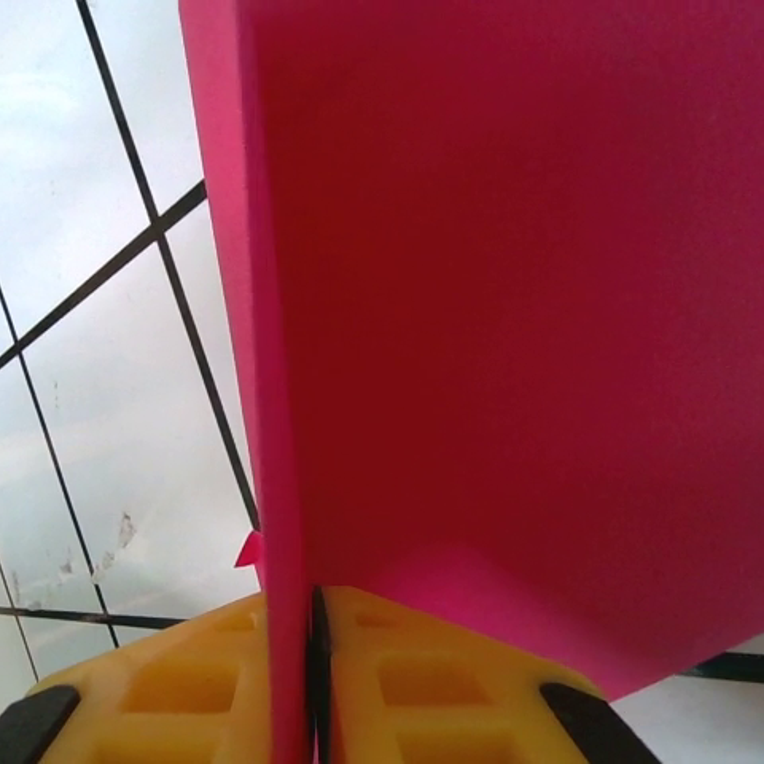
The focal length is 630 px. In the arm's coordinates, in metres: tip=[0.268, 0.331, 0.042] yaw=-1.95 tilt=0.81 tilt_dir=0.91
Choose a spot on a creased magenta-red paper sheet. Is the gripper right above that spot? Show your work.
Creased magenta-red paper sheet: pixel (495, 214)
Spot straight below the gripper: (413, 553)
Offset right in the picture ≈ 0.012 m
Offset up in the picture ≈ 0.057 m
Picture right, in the arm's axes = (cos(yaw), sin(yaw)) = (cos(-1.95), sin(-1.95)) = (-0.370, -0.929)
Picture up, in the arm's axes = (-sin(yaw), cos(yaw)) = (0.929, -0.370)
Move = offset right × picture right + offset up × picture up = 0.012 × (-0.370, -0.929) + 0.057 × (0.929, -0.370) = (0.049, -0.032) m
Target = tip + move = (0.268, 0.331) + (0.049, -0.032) = (0.317, 0.299) m
Distance to move = √(0.049² + (-0.032)²) = 0.059 m
Lined up (within 0.02 m)? 0.059 ≥ 0.02, so no
